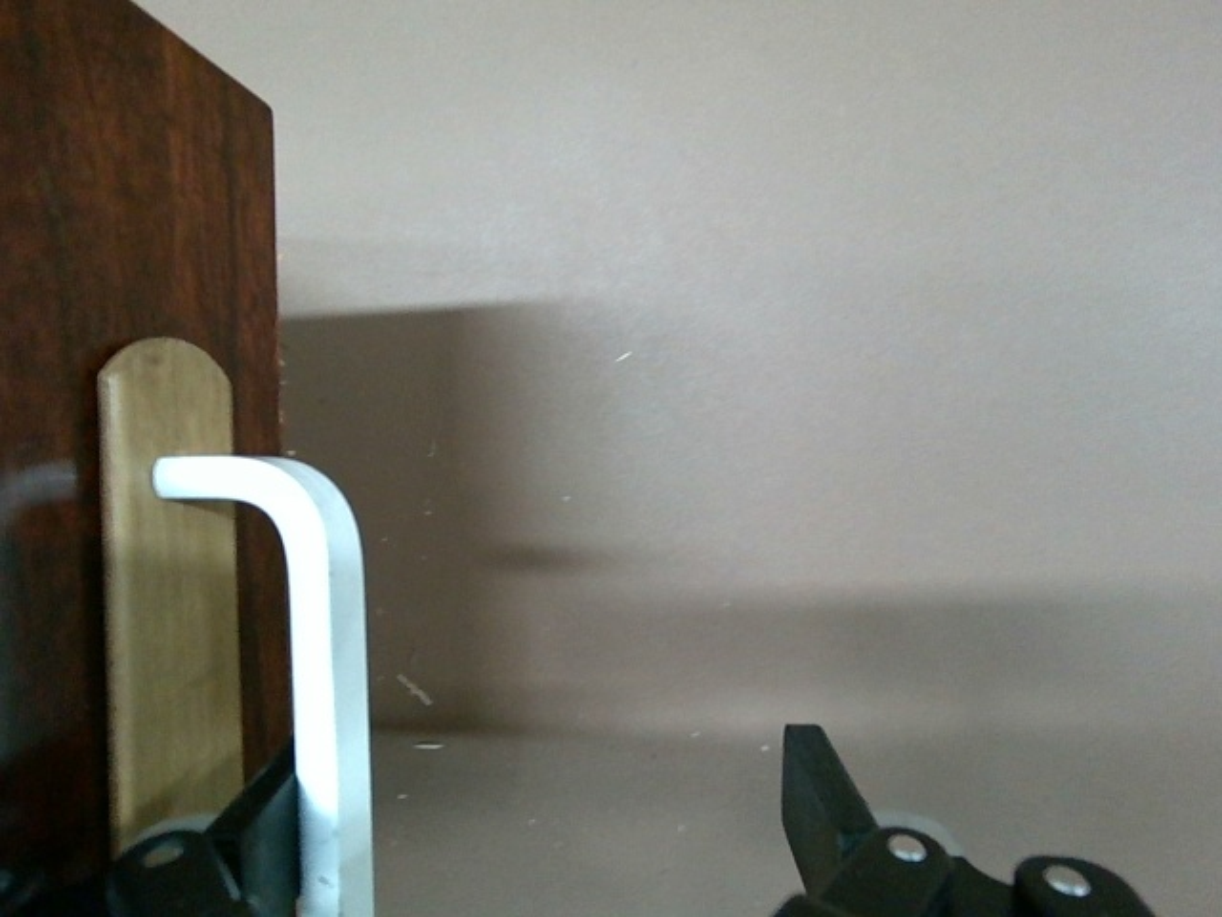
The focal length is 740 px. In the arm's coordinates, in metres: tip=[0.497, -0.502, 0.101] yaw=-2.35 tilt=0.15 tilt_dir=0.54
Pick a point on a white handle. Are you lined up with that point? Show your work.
White handle: at (308, 507)
Spot straight below the gripper: (635, 616)
Offset right in the image: about -0.031 m
Offset up in the image: about 0.059 m
Image right, in the arm's axes = (cos(yaw), sin(yaw)) = (cos(-2.35), sin(-2.35)) = (-0.703, -0.711)
Image up, in the arm's axes = (-sin(yaw), cos(yaw)) = (0.711, -0.703)
Move = offset right * image right + offset up * image up = -0.031 * (-0.703, -0.711) + 0.059 * (0.711, -0.703) = (0.064, -0.019) m
Target = tip + move = (0.497, -0.502) + (0.064, -0.019) = (0.561, -0.521) m
Distance to move = sqrt(0.064^2 + (-0.019)^2) = 0.067 m
Lined up (within 0.02 m)? 0.067 >= 0.02, so no
